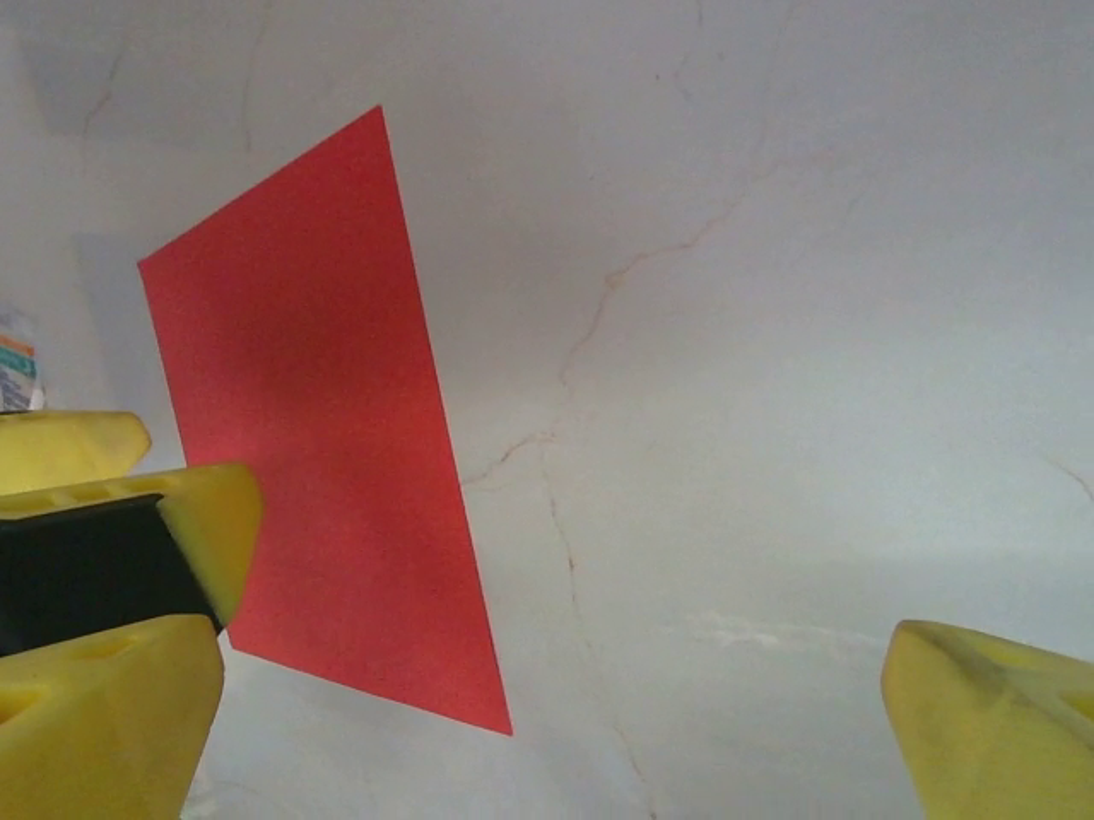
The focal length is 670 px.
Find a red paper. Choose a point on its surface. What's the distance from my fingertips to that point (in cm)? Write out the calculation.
Where the fingertips would meet: pixel (553, 650), depth ≈ 9.4 cm
Red paper: pixel (286, 303), depth ≈ 24.5 cm
Forward = object depth − fingertip depth = 24.5 − 9.4 = 15.1 cm
Right of the fingertips ≈ -9.5 cm
Down from the fingertips ≈ -7.3 cm
Total distance = √(forward² + right² + down²) = √(15.1² + (-9.5)² + (-7.3)²) = 19.3 cm
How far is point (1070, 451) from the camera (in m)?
0.11
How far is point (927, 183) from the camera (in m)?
0.11
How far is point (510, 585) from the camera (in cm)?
19.7
